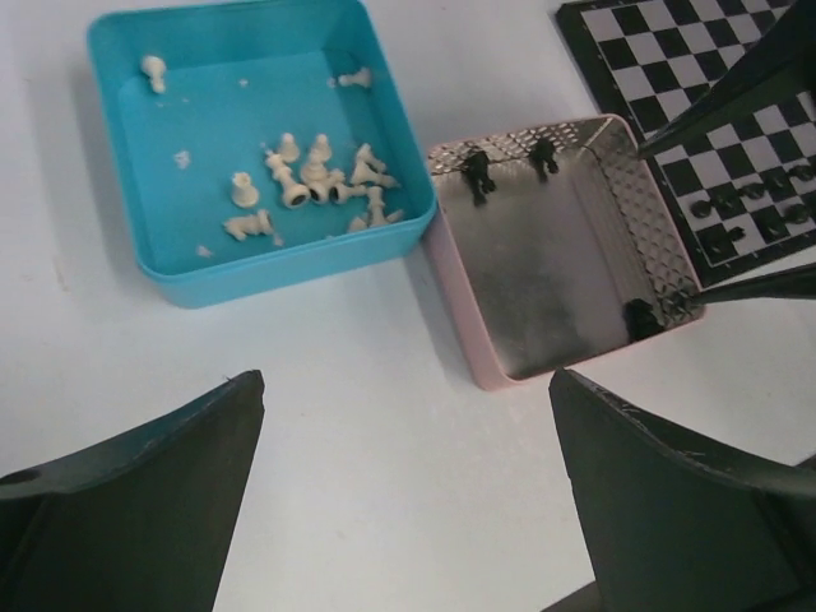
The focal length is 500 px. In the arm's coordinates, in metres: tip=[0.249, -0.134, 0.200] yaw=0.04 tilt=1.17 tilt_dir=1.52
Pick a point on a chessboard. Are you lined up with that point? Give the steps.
Chessboard: pixel (737, 188)
Where the gripper would land if it went straight down: (353, 414)
Gap right in the image ≈ 0.320 m
Gap up in the image ≈ 0.188 m
Image right, in the arm's axes = (cos(yaw), sin(yaw)) = (cos(0.04), sin(0.04)) = (0.999, 0.040)
Image up, in the arm's axes = (-sin(yaw), cos(yaw)) = (-0.040, 0.999)
Move = gap right × image right + gap up × image up = 0.320 × (0.999, 0.040) + 0.188 × (-0.040, 0.999) = (0.312, 0.201) m
Target = tip + move = (0.249, -0.134) + (0.312, 0.201) = (0.561, 0.067) m
Distance to move = √(0.312² + 0.201²) = 0.371 m
Lined up (within 0.02 m)? 0.371 ≥ 0.02, so no
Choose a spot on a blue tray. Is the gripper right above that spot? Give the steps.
Blue tray: pixel (253, 66)
Where the gripper would land if it went straight down: (353, 414)
Gap right in the image ≈ -0.084 m
Gap up in the image ≈ 0.260 m
Image right, in the arm's axes = (cos(yaw), sin(yaw)) = (cos(0.04), sin(0.04)) = (0.999, 0.040)
Image up, in the arm's axes = (-sin(yaw), cos(yaw)) = (-0.040, 0.999)
Move = gap right × image right + gap up × image up = -0.084 × (0.999, 0.040) + 0.260 × (-0.040, 0.999) = (-0.094, 0.256) m
Target = tip + move = (0.249, -0.134) + (-0.094, 0.256) = (0.155, 0.122) m
Distance to move = √((-0.094)² + 0.256²) = 0.273 m
Lined up (within 0.02 m)? 0.273 ≥ 0.02, so no
